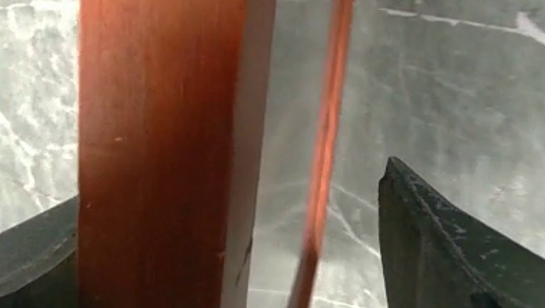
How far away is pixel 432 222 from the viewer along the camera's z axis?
0.101m

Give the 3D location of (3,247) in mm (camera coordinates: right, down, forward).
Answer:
(-38, 13, 91)

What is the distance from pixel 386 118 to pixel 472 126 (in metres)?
0.056

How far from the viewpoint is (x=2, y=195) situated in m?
0.639

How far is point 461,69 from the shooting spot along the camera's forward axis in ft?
1.205

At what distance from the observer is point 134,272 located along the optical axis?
8.0 centimetres

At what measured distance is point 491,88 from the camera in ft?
1.191

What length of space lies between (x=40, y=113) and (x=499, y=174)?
40.5 centimetres

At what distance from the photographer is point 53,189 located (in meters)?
0.595

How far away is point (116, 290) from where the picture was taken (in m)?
0.081

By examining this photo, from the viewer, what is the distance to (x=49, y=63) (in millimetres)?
548

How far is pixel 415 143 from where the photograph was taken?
0.399 metres

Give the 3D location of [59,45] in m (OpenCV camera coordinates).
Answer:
(-0.183, -0.094, 0.535)

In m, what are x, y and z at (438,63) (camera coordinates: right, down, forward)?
(0.102, -0.055, 0.372)
